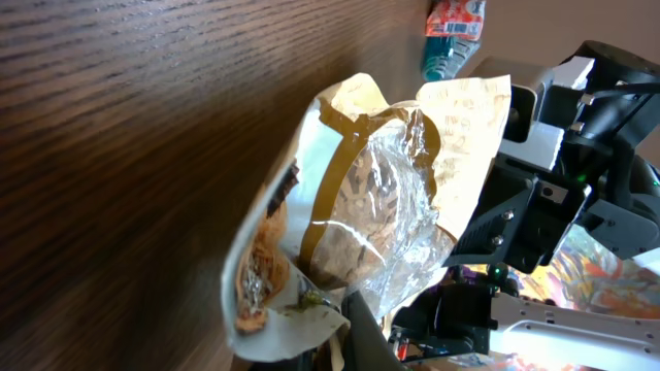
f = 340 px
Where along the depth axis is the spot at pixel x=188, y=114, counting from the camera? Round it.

Approximately 4 inches.

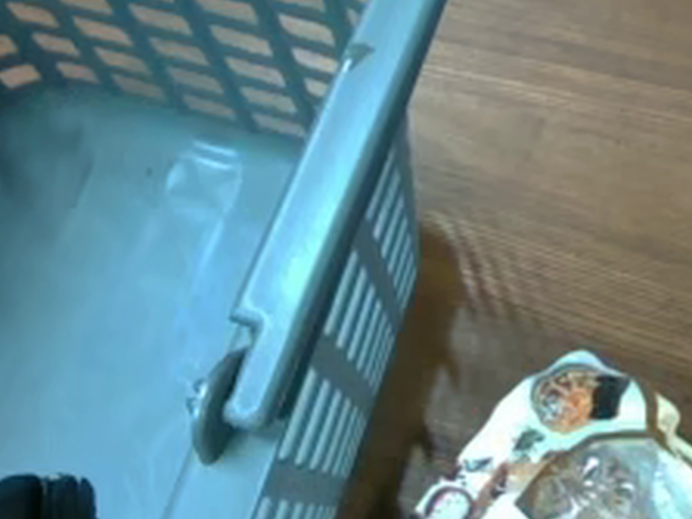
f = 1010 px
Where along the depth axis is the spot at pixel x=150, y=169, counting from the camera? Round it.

Approximately 20 inches.

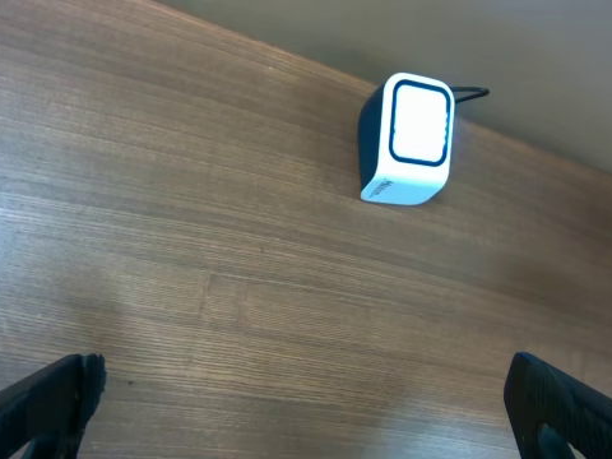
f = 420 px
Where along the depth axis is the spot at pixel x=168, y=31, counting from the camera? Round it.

Approximately 18 inches.

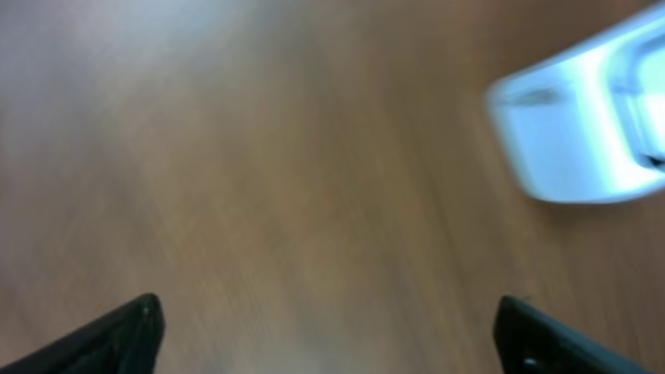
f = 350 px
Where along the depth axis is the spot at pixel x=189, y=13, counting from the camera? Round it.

Approximately 7 inches.

